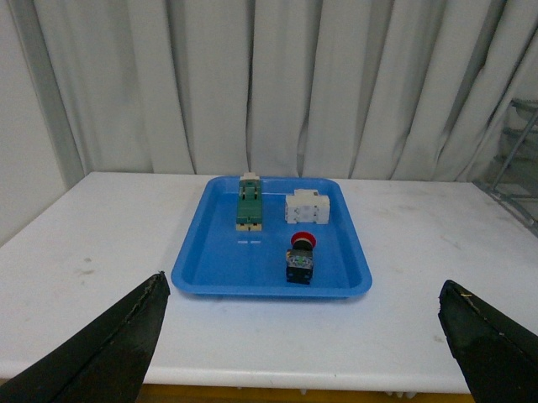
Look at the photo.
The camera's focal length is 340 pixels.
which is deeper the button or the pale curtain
The pale curtain
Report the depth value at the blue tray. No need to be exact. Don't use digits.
Fifty-one centimetres
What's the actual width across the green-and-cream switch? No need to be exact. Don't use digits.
Four centimetres
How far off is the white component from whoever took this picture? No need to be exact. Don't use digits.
Fifty-eight centimetres
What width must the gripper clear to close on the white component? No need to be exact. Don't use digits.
Eight centimetres
